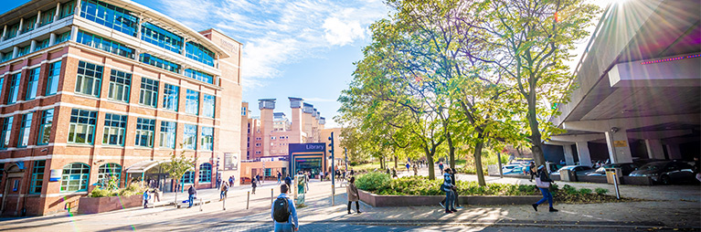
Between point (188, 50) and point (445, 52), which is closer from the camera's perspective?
point (445, 52)

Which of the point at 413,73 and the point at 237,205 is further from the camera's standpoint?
the point at 237,205

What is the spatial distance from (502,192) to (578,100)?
30.0 ft

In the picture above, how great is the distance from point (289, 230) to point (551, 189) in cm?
1087

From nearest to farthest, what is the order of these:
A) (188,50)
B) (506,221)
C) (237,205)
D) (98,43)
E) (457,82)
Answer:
1. (506,221)
2. (457,82)
3. (237,205)
4. (98,43)
5. (188,50)

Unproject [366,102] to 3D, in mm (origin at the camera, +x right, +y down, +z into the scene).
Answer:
(965, -823, 18906)

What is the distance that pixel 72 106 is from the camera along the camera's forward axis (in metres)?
22.7

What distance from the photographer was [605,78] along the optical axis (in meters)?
12.3

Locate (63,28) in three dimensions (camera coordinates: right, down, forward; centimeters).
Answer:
(-2255, -686, 2392)

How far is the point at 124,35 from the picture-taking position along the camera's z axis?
27562mm

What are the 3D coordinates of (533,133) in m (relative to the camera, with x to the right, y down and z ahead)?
(7.57, 0.74, 12.61)

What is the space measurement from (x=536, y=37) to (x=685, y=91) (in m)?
11.1

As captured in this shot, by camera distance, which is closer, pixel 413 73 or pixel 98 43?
pixel 413 73

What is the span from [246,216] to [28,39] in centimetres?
2802

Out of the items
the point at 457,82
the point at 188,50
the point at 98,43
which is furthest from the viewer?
the point at 188,50

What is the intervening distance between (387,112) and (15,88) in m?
30.7

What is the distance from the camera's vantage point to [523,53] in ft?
41.1

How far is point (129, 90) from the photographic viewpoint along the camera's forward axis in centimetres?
2722

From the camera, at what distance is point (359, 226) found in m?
9.26

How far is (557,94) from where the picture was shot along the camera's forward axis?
14.5 m

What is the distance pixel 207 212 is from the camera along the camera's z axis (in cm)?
1606

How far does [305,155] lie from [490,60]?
4401 cm

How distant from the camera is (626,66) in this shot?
10961 mm
